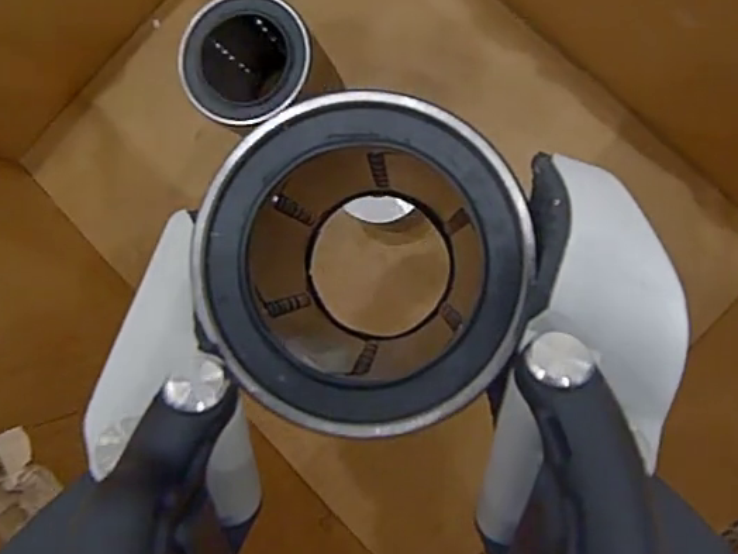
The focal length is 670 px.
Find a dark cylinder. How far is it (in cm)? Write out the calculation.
Position in the image: (247, 55)
Endpoints: (186, 94), (302, 20)
Span in pixels = sqrt((302 - 186)^2 + (94 - 20)^2) = 138 px
Real span: about 5.1 cm
Distance = focal length * real span / span in pixels = 670 * 5.1 / 138 = 24.8 cm
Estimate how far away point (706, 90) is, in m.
0.22
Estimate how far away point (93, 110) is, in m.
0.33
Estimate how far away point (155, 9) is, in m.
0.33
